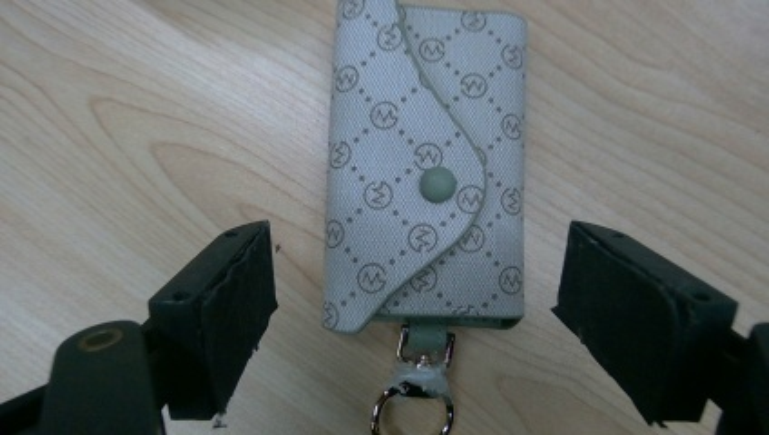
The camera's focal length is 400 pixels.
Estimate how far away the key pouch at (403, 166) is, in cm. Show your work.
Actual span ≈ 6.1 cm
Edges: (328, 166), (522, 168)
Span in pixels = √((522 − 328)² + (168 − 166)²) = 194 px
Distance = focal length × actual span / span in pixels = 400 × 6.1 / 194 = 12.6 cm
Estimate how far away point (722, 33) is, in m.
0.15
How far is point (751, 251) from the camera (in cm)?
14.2
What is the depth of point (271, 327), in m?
0.14
